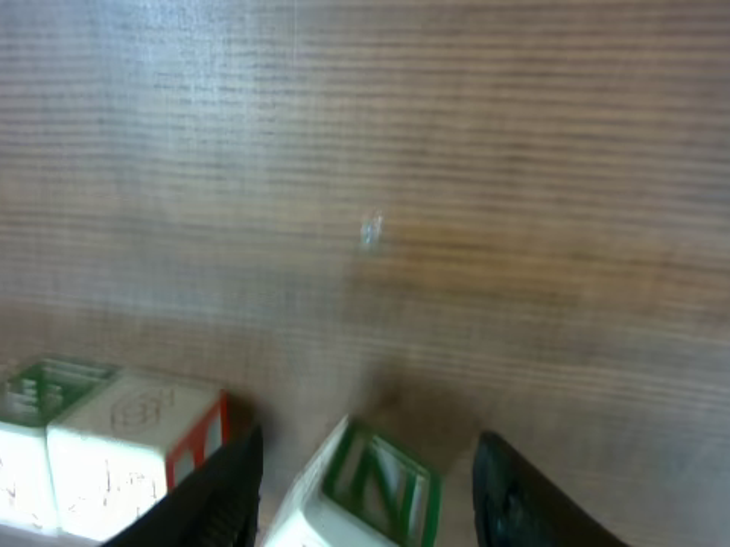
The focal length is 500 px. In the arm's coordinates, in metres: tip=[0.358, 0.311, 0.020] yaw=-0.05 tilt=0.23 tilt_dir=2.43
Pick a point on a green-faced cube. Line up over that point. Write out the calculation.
Green-faced cube: at (361, 502)
Where the gripper would land: (388, 382)
Gap right in the image ≈ 0.000 m
Gap up in the image ≈ -0.010 m
Image right, in the arm's axes = (cos(yaw), sin(yaw)) = (cos(-0.05), sin(-0.05)) = (0.999, -0.050)
Image up, in the arm's axes = (-sin(yaw), cos(yaw)) = (0.050, 0.999)
Move = gap right * image right + gap up * image up = 0.000 * (0.999, -0.050) + (-0.010) * (0.050, 0.999) = (-0.001, -0.010) m
Goal = tip + move = (0.358, 0.311) + (-0.001, -0.010) = (0.357, 0.301) m
Length of the move = sqrt((-0.001)^2 + (-0.010)^2) = 0.010 m
Lined up already (within 0.02 m)? 0.010 < 0.02, so yes
